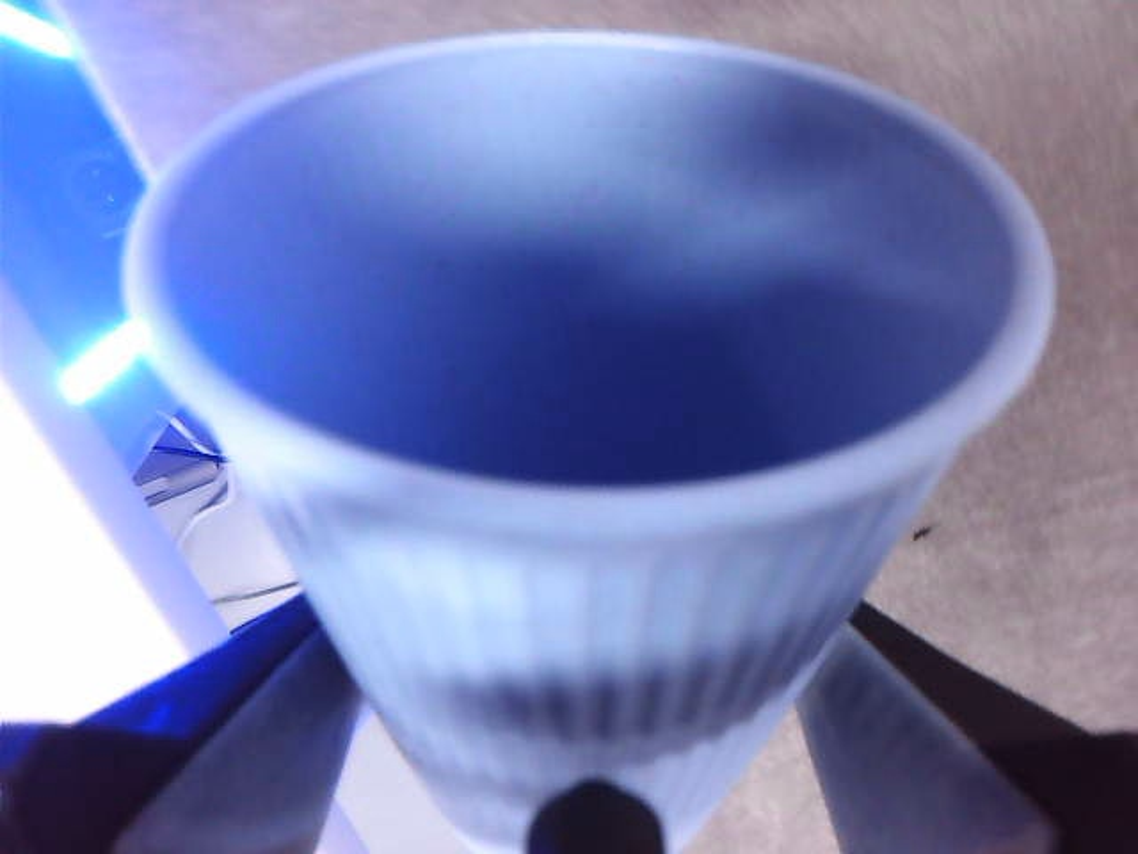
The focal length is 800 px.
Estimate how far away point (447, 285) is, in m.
0.11
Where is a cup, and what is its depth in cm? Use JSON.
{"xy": [587, 346], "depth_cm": 12.0}
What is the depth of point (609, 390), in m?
0.12
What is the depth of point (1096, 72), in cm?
17.7
